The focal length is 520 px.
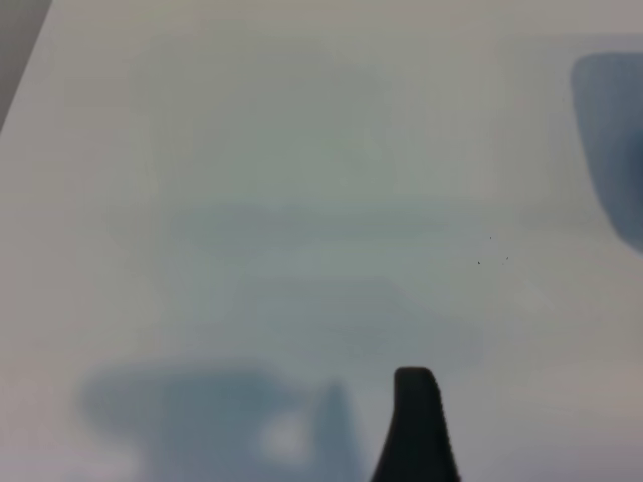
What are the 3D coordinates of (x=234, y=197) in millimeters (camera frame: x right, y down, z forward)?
(-65, -21, 361)

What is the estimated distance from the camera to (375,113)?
1.317 feet

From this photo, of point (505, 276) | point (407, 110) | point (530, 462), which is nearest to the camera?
point (530, 462)

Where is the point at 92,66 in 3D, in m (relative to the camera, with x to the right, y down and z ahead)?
(-0.192, -0.132, 0.428)

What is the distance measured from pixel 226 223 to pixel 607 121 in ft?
0.967

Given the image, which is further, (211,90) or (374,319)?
(211,90)

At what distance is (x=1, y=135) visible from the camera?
15.37 inches

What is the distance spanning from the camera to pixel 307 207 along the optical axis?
14.02 inches

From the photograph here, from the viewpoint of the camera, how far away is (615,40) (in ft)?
1.456

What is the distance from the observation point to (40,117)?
39.9 cm

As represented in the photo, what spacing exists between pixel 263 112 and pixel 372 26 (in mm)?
134

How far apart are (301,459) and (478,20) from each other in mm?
383

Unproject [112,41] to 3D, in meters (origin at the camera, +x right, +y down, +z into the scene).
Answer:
(-0.183, -0.158, 0.444)

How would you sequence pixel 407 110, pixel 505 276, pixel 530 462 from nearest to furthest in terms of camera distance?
1. pixel 530 462
2. pixel 505 276
3. pixel 407 110

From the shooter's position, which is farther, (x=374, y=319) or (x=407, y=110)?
(x=407, y=110)

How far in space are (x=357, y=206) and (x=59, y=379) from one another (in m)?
0.208

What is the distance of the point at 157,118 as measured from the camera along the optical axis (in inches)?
15.69

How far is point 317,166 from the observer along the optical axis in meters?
0.375

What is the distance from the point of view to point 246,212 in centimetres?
35.4

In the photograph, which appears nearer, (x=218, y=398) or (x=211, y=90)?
(x=218, y=398)

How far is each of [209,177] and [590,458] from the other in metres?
0.288

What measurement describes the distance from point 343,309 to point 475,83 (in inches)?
8.75

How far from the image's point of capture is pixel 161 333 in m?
0.309
